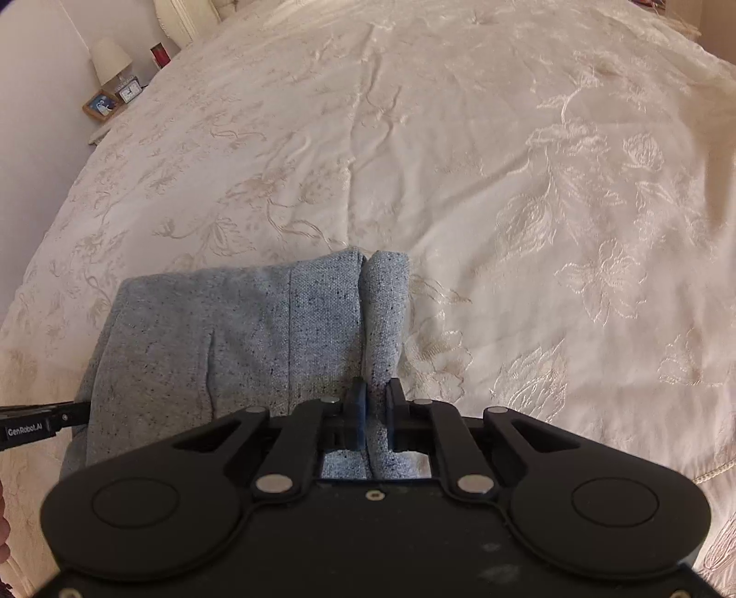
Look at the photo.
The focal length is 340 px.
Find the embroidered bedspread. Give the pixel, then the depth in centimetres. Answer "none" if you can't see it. (506, 161), 27.9 cm
